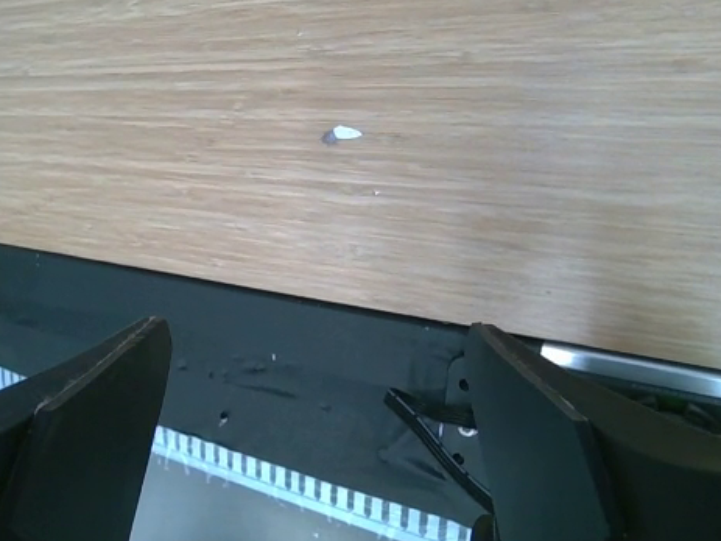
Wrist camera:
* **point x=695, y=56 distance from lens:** 253 mm
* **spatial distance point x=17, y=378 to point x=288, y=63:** 343 mm
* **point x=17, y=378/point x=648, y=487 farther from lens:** Point x=17, y=378
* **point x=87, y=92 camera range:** 401 mm
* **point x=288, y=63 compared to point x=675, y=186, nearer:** Point x=675, y=186
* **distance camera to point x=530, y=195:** 290 mm
